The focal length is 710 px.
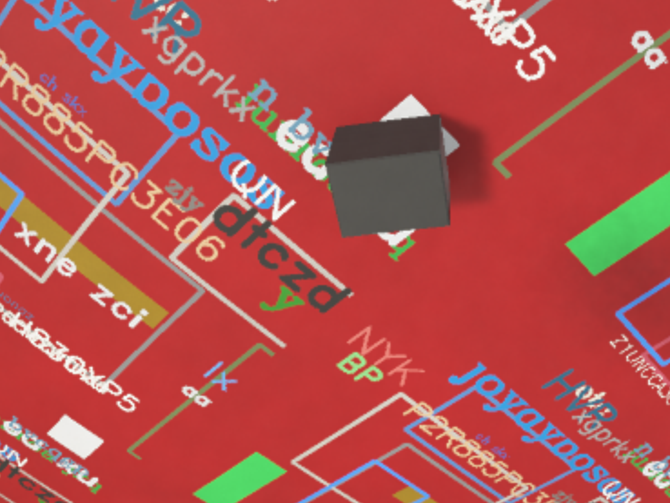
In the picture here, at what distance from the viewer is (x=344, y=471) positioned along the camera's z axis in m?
0.316

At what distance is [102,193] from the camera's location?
0.246 m

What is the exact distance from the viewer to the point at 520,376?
10.70 inches

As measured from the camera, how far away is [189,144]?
0.760 feet

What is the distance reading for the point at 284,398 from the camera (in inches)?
11.54

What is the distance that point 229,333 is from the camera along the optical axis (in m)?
0.276

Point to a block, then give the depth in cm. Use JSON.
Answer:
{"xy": [389, 177], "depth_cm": 19.9}

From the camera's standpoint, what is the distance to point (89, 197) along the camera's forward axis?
248 millimetres

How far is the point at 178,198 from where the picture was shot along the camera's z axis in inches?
9.61
